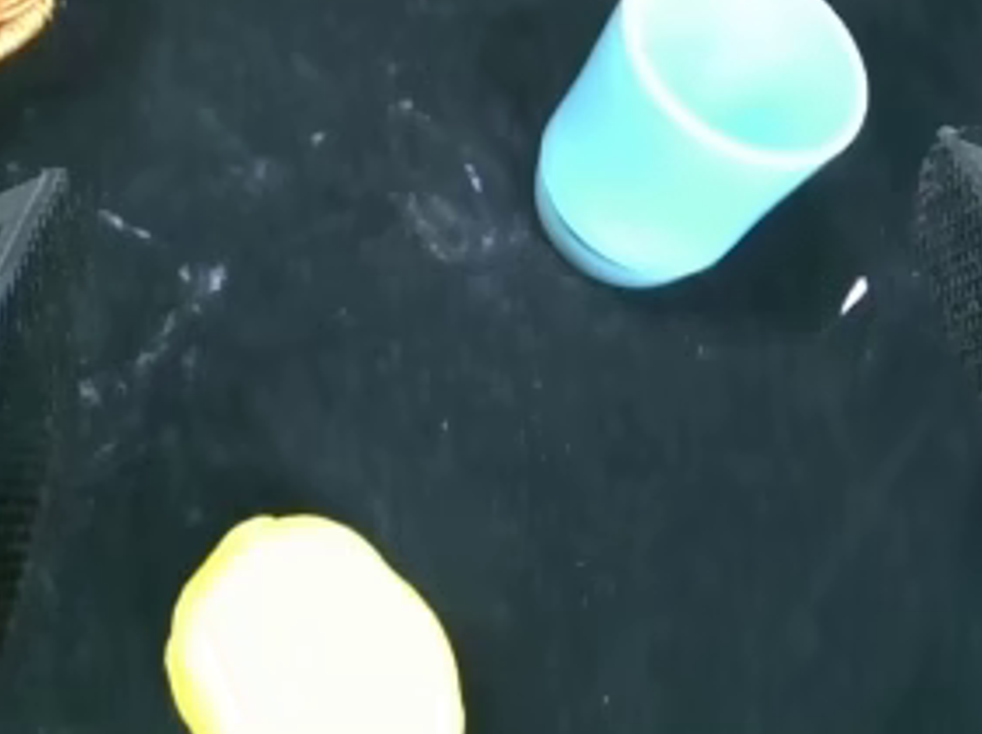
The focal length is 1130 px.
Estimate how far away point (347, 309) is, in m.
0.357
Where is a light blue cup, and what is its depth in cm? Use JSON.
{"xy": [658, 106], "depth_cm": 31.7}
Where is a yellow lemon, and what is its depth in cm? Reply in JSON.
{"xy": [309, 655], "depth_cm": 25.2}
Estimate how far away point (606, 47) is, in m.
0.339
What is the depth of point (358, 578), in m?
0.263
